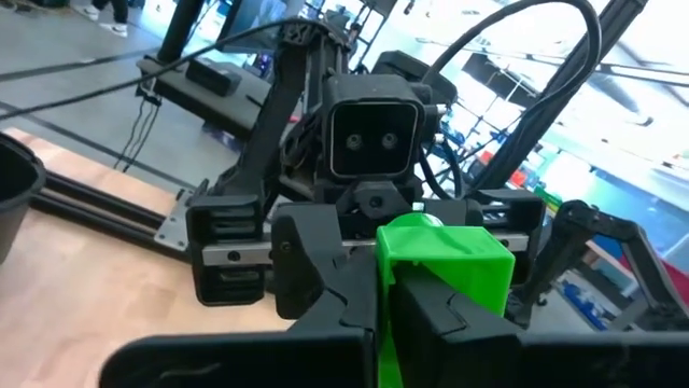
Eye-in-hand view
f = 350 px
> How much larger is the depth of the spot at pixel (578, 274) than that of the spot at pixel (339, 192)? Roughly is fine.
About 348 cm
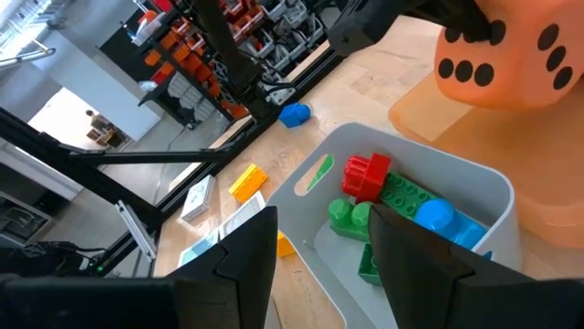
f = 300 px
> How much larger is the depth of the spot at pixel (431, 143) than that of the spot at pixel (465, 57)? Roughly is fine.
About 10 cm
